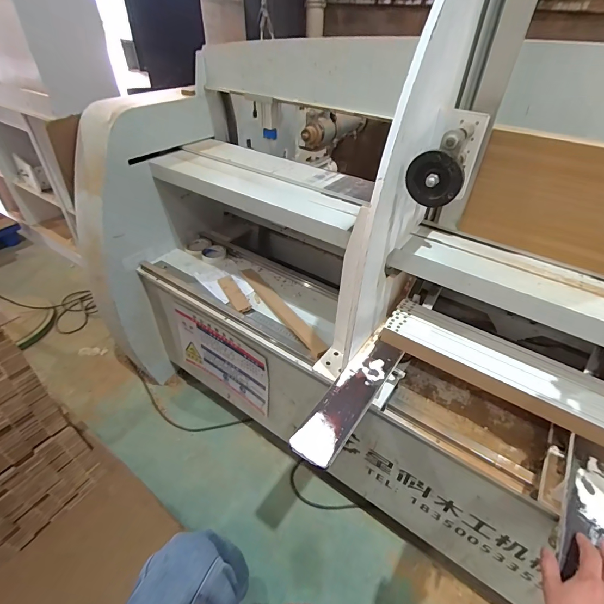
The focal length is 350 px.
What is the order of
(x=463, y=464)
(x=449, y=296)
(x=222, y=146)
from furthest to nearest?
(x=222, y=146), (x=449, y=296), (x=463, y=464)

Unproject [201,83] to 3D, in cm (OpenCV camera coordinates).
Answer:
(-29.7, -64.7, 103.6)

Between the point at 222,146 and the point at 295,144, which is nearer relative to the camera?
the point at 222,146

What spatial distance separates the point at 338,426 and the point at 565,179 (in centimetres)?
56.8

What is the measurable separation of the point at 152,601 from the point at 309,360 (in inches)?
19.61

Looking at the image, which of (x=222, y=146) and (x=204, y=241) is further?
(x=204, y=241)

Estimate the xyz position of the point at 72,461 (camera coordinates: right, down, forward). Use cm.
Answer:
(-58.7, 40.7, 89.4)

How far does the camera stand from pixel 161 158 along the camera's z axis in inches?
39.74

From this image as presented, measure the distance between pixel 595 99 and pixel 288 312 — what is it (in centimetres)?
76.0

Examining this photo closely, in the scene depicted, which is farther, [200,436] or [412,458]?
[200,436]

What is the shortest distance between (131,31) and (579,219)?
2293 millimetres

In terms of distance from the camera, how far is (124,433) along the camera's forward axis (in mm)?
1253

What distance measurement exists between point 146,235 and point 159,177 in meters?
0.198

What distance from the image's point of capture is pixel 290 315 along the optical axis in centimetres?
96.4

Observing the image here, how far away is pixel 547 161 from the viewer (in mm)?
596

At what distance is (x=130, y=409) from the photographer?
131.2cm

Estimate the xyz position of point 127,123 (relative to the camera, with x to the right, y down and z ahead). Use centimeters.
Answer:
(-45.3, -46.3, 90.9)

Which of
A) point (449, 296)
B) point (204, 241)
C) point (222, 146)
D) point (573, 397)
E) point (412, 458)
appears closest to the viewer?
point (573, 397)

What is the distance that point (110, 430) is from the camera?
48.89 inches

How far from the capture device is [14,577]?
2.828ft

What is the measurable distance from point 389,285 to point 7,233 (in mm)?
2390

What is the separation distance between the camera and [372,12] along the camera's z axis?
192.3 cm

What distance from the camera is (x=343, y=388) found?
652 mm
